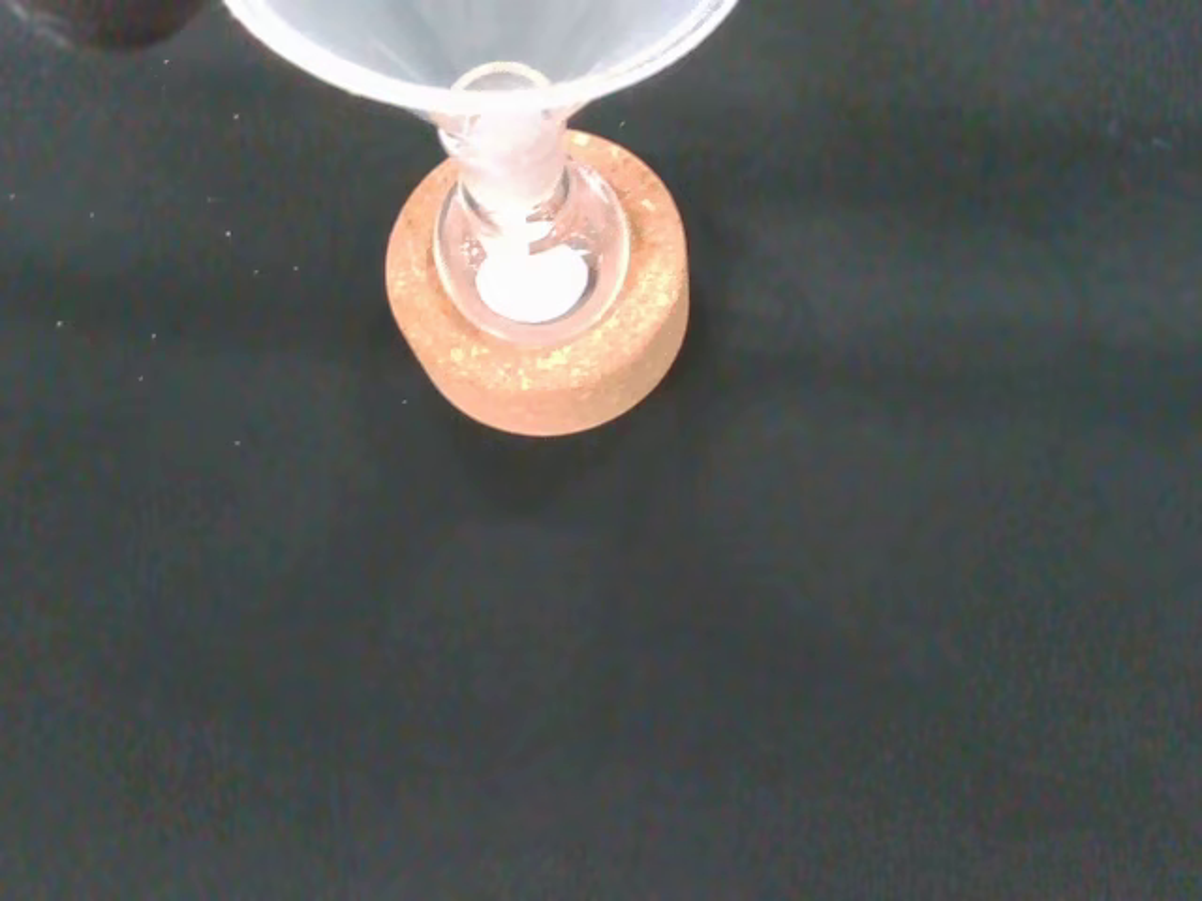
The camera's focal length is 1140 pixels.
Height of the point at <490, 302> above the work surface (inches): 1.2
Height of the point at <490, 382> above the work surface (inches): 1.0
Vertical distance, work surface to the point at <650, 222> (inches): 1.0
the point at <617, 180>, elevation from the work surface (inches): 1.1
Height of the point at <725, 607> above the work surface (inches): 0.0
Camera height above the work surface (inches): 11.4
